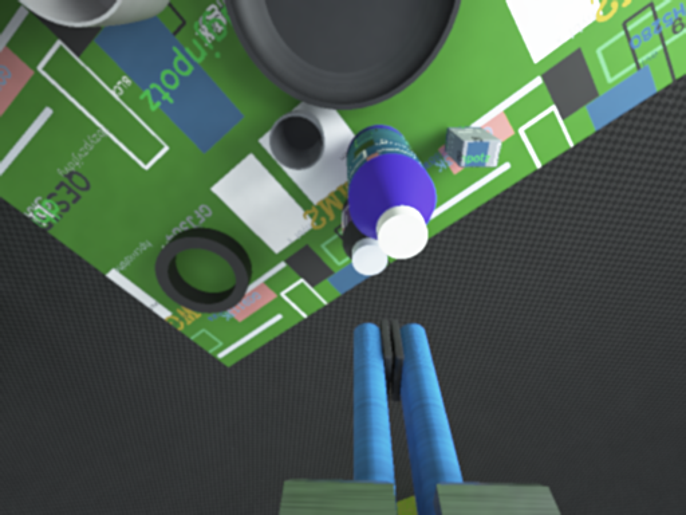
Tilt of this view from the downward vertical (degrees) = 31
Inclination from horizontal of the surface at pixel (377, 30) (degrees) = 0
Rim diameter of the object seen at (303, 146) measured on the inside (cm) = 4
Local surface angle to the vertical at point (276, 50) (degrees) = 60
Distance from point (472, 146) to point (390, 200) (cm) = 13
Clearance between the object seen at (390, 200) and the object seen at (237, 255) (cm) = 15
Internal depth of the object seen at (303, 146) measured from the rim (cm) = 5
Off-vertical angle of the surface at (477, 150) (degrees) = 90
